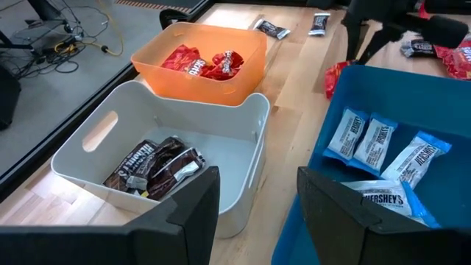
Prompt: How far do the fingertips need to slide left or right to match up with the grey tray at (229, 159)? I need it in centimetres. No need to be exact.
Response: left 2 centimetres

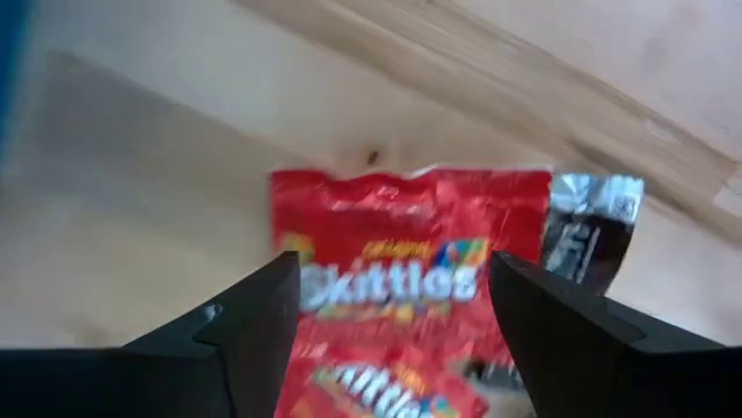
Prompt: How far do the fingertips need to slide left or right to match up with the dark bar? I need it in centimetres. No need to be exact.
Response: right 6 centimetres

